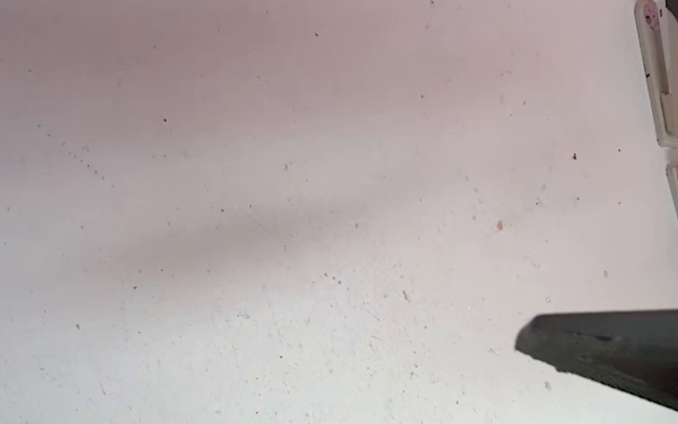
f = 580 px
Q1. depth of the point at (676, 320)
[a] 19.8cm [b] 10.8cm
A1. b

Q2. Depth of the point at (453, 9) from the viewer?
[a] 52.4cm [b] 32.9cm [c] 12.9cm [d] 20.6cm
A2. a

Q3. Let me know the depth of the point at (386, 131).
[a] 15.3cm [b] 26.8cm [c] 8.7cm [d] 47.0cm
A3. d

